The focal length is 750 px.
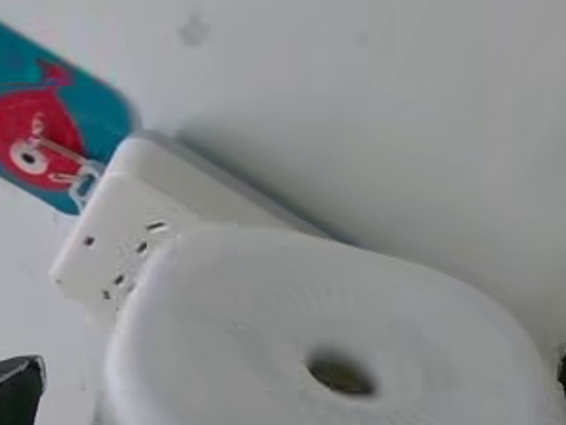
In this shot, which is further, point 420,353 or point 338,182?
point 338,182

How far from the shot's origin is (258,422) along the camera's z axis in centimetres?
7.6

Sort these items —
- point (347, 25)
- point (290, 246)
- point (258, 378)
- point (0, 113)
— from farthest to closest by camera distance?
point (0, 113) → point (347, 25) → point (290, 246) → point (258, 378)

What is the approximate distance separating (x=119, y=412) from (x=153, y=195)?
190 millimetres

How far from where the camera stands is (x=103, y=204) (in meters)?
0.269

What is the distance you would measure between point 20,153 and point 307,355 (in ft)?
0.804

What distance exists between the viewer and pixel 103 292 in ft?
0.992

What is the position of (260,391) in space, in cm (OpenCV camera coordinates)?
(-0.3, 2.0, 8.1)

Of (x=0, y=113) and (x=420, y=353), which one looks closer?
(x=420, y=353)

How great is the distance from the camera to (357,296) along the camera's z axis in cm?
10.1

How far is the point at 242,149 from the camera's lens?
280mm

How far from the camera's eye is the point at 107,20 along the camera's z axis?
258 mm

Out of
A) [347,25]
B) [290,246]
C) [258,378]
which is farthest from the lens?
[347,25]

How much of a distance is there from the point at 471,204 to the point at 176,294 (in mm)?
193

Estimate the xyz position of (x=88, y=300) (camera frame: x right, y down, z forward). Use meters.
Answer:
(-0.082, 0.037, 0.306)

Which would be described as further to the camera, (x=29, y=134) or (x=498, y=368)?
(x=29, y=134)

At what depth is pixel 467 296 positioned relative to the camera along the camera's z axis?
106 millimetres

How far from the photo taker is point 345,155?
0.885 ft

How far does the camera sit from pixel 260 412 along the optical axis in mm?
78

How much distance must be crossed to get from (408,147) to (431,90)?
23 mm

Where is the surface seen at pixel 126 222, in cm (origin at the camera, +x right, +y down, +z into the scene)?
(-5.8, 0.4, 27.3)

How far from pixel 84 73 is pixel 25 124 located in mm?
40

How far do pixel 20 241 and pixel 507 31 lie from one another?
0.232m
